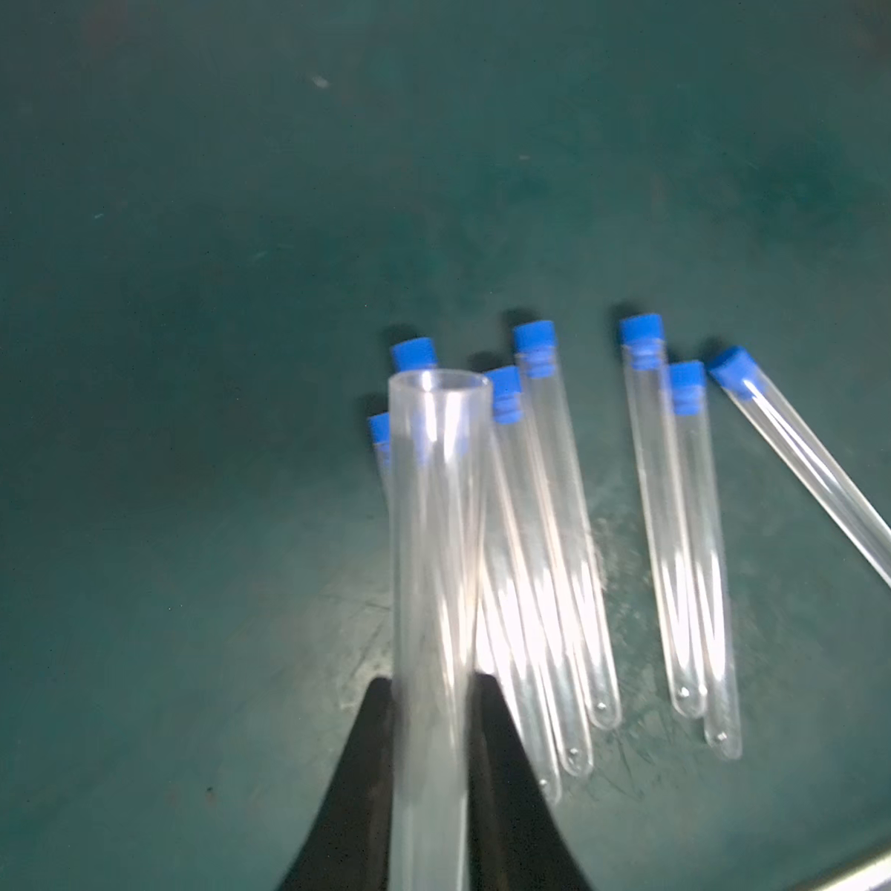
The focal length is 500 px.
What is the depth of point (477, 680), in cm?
8.3
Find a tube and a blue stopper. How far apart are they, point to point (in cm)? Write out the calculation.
Tube: pixel (543, 384), depth ~ 20.2 cm
Blue stopper: pixel (736, 373), depth ~ 20.6 cm
Difference in the image plane ~ 8.1 cm
Depth difference = 20.6 - 20.2 = 0.4 cm
Distance = sqrt(difference in the image plane**2 + depth difference**2) = sqrt(8.1**2 + 0.4**2) = 8.1 cm
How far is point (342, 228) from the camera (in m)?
0.193
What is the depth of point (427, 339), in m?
0.193
